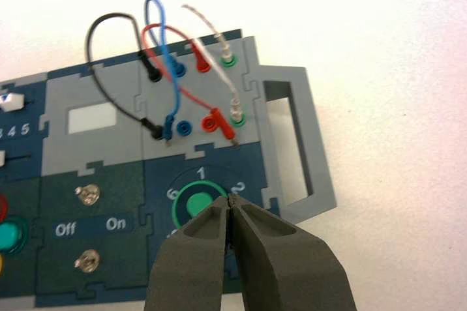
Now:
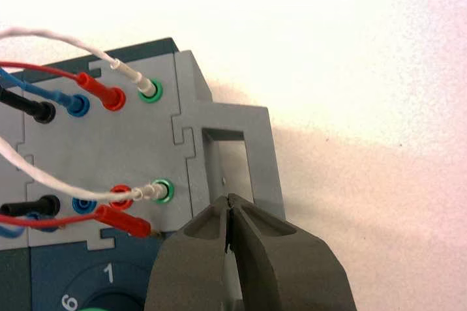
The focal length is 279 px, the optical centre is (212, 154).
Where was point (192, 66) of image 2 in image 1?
[254, 46]
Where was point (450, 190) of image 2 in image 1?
[444, 146]
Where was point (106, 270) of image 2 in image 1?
[199, 171]
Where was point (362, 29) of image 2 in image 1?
[371, 35]
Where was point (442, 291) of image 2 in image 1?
[443, 221]
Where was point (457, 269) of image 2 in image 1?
[454, 204]
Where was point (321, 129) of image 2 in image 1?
[342, 104]
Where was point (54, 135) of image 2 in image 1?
[161, 89]
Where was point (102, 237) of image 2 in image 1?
[196, 150]
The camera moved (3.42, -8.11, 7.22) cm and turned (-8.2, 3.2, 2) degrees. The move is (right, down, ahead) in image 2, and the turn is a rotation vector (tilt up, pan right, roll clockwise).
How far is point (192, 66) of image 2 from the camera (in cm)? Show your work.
In image 1: (254, 46)
Lens distortion: small
Corrected for the turn = (254, 46) rotated by (8.2, -3.2, -2) degrees = (236, -3)
Shift in y = -3 - 66 = -69 px
Pixels from centre = -3 - 154 = -157 px
Depth = (focal length * move down - pixels from centre * move ahead) / shift = (279 * (-8.11) - (-157) * 7.22) / (-69) = (-2262.69 - (-1133.54)) / (-69) = -1129.15 / (-69) = 16.4 cm
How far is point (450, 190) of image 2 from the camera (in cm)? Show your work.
In image 1: (444, 146)
Lens distortion: small
Corrected for the turn = (444, 146) rotated by (8.2, -3.2, -2) degrees = (421, 99)
Shift in y = 99 - 190 = -91 px
Pixels from centre = 99 - 154 = -55 px
Depth = (focal length * move down - pixels from centre * move ahead) / shift = (279 * (-8.11) - (-55) * 7.22) / (-91) = (-2262.69 - (-397.1)) / (-91) = -1865.59 / (-91) = 20.5 cm
